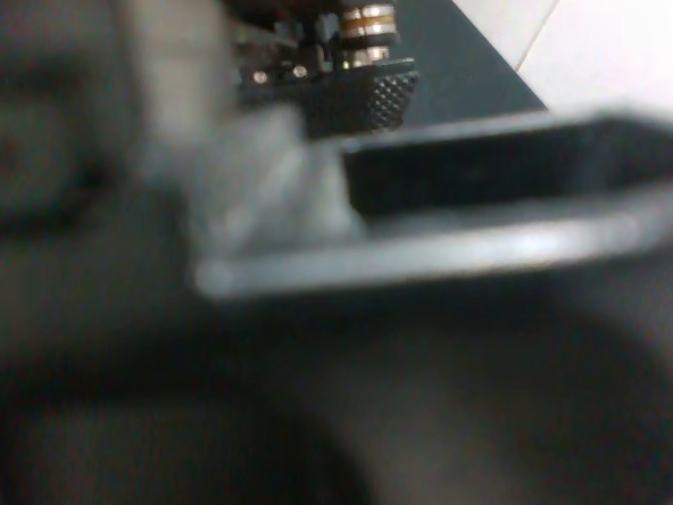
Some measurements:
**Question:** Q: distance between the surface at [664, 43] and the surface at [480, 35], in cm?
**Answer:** 15.5 centimeters

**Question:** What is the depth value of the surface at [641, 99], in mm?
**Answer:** 426 millimeters

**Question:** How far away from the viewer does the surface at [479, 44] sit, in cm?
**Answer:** 51.9 centimeters

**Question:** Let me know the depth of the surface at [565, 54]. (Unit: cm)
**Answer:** 45.6 centimeters

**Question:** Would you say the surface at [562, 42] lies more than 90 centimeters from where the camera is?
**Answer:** no

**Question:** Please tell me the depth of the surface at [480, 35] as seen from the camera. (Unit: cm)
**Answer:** 52.5 centimeters

